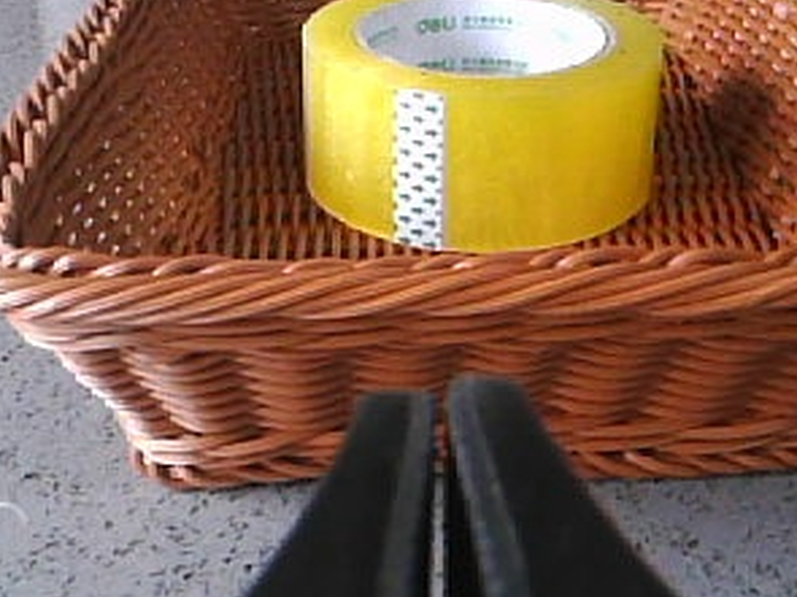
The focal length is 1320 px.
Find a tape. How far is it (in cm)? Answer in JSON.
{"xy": [482, 120], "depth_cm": 36.6}
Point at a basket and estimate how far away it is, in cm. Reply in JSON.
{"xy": [520, 320], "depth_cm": 26.0}
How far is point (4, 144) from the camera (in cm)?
31.7
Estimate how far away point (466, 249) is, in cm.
38.6
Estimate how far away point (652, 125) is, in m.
0.403
